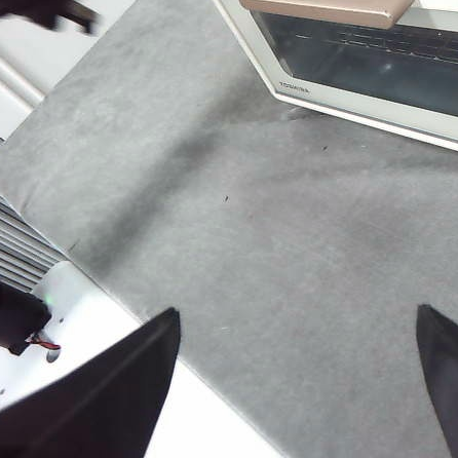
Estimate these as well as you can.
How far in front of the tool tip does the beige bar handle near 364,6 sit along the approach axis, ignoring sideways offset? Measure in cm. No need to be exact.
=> 22 cm.
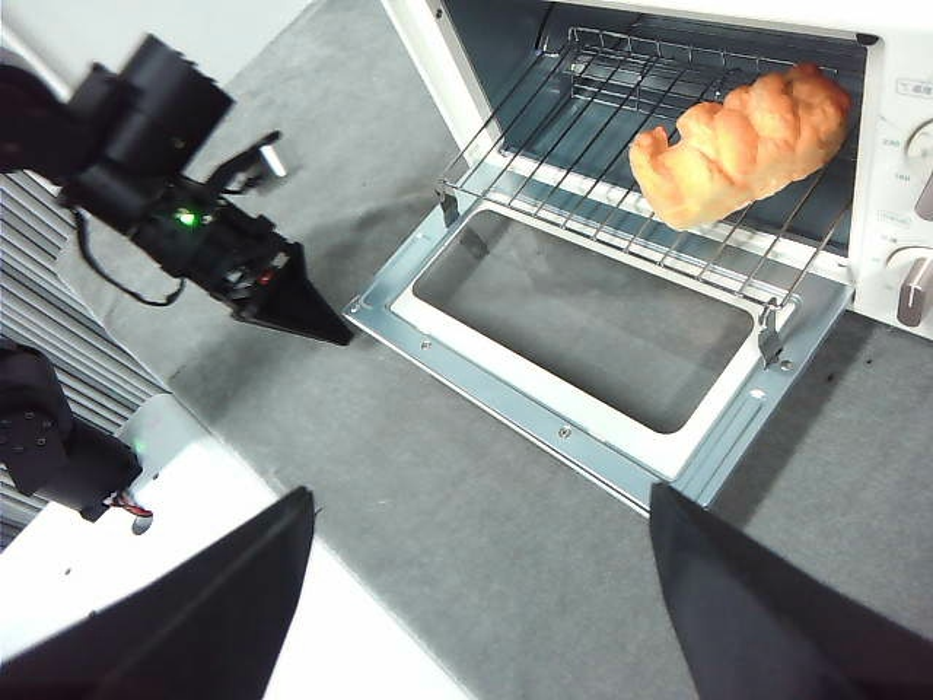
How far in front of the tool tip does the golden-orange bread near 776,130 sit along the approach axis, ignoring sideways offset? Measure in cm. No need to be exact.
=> 23 cm.
